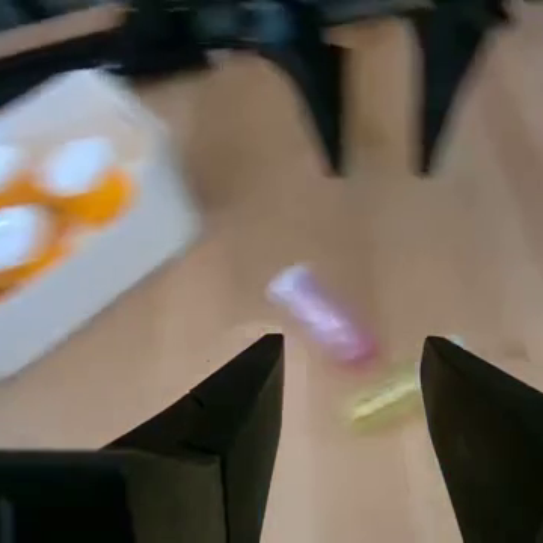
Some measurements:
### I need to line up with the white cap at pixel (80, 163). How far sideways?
15.9 centimeters left

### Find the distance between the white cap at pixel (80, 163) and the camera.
31.2 centimeters

